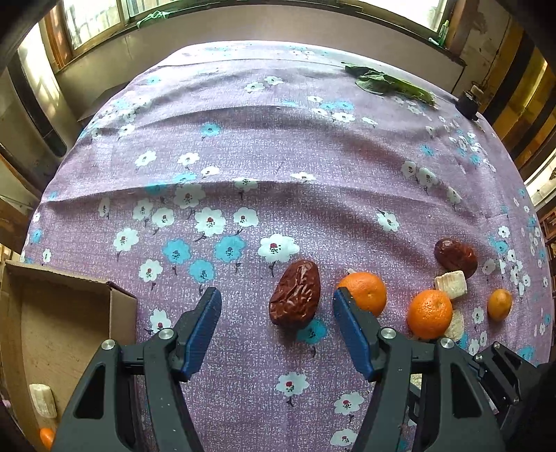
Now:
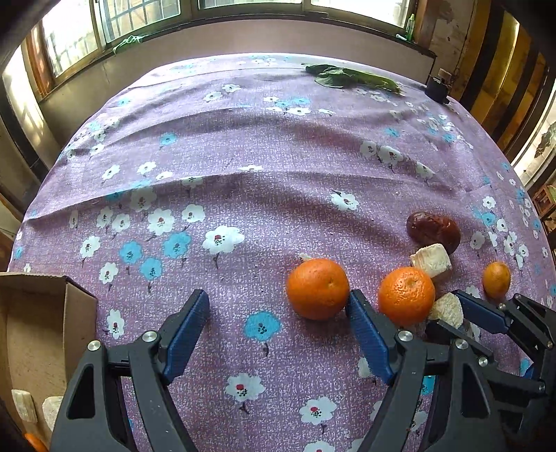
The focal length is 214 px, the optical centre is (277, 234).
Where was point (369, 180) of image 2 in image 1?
[408, 202]
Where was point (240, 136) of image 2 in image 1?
[289, 138]
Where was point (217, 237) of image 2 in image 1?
[273, 246]
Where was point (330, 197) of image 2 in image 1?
[376, 217]
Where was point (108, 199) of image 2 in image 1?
[148, 191]
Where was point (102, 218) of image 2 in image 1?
[140, 210]
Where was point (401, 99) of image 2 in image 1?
[435, 112]
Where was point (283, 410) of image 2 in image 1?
[321, 403]
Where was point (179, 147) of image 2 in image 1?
[224, 141]
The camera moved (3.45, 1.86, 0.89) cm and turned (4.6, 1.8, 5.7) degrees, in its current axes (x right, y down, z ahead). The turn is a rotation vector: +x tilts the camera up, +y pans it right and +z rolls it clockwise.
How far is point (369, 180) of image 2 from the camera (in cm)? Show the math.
Same point in image 1: (408, 202)
Lens distortion: too large to triangulate
Depth ≈ 16.7 cm
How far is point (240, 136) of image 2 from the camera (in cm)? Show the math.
Same point in image 1: (289, 138)
Lens distortion: too large to triangulate
Depth ≈ 19.9 cm
